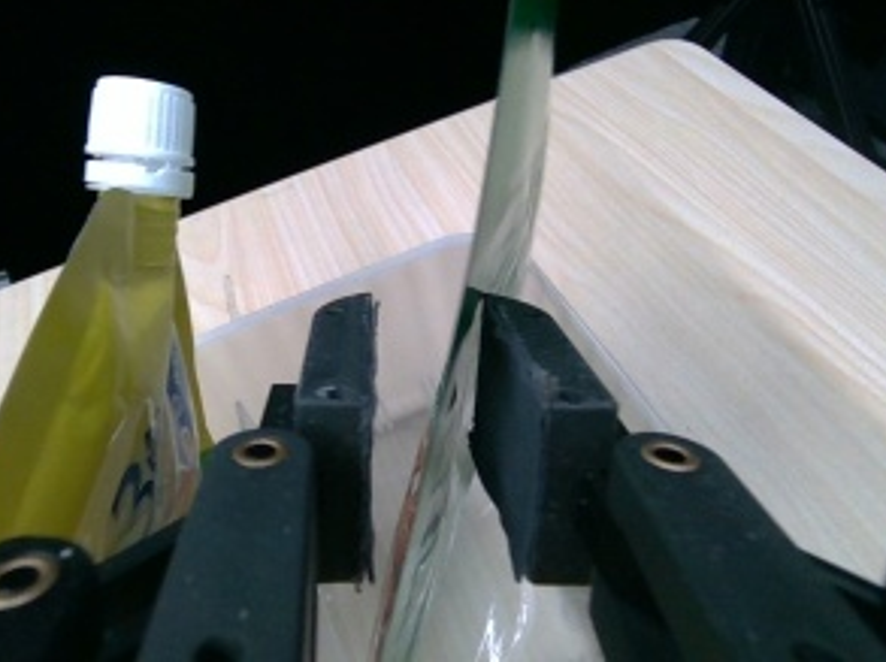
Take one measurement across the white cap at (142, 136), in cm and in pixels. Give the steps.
Actual size ~ 1.9 cm
Edge pixels: (87, 131), (193, 141)
Size in the image = sqrt((193 - 87)**2 + (141 - 131)**2) = 106 px
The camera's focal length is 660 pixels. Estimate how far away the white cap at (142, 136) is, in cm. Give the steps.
Distance = focal length * actual size / size in the image = 660 * 1.9 / 106 = 11.8 cm
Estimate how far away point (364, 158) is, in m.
0.428
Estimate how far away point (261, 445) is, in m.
0.071
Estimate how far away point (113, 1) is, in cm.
77.0
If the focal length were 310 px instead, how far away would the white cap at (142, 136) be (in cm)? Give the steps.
Distance = focal length * actual size / size in the image = 310 * 1.9 / 106 = 5.6 cm
